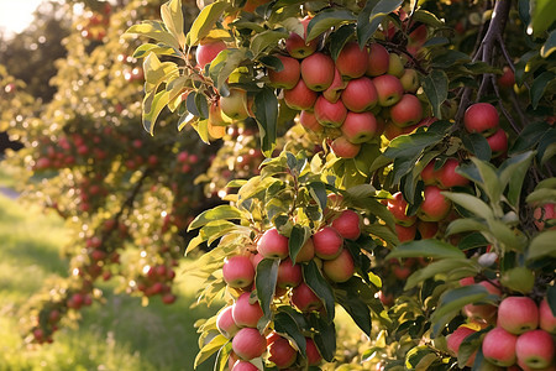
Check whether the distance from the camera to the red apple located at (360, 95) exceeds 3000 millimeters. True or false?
False

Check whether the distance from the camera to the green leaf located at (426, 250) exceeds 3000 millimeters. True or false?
False

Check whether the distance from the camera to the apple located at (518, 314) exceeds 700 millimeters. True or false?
True

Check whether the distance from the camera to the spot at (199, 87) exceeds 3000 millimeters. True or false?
False

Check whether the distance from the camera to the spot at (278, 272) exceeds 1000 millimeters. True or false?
True

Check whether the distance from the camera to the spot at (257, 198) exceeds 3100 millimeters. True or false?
False

